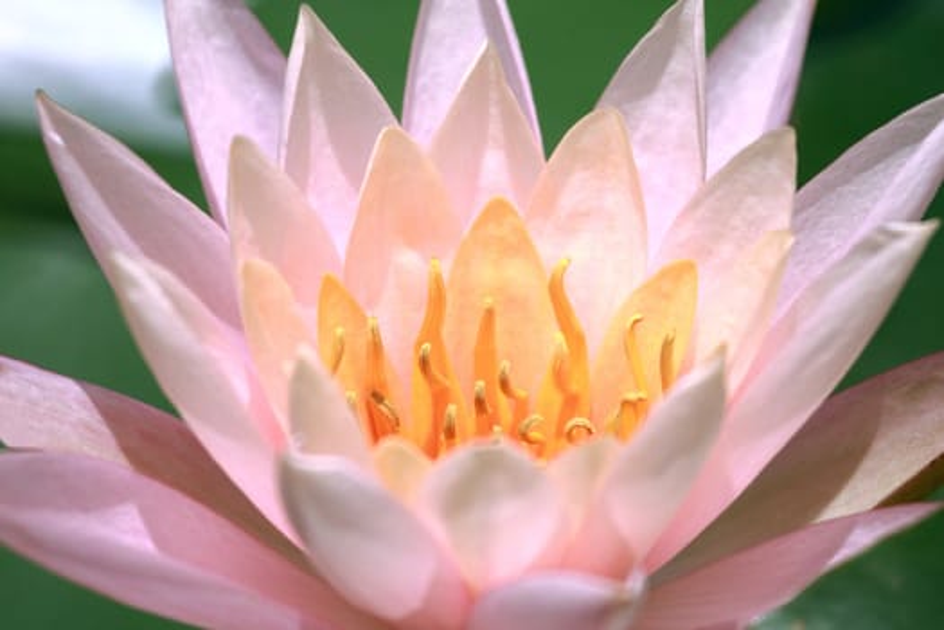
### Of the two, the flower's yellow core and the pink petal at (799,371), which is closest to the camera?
the pink petal

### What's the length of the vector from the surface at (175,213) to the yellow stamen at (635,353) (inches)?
1.8 inches

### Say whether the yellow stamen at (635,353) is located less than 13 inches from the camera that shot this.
yes

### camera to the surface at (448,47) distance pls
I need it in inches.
8.4 inches

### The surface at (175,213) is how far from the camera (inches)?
7.6 inches

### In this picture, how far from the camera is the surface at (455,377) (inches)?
7.9 inches

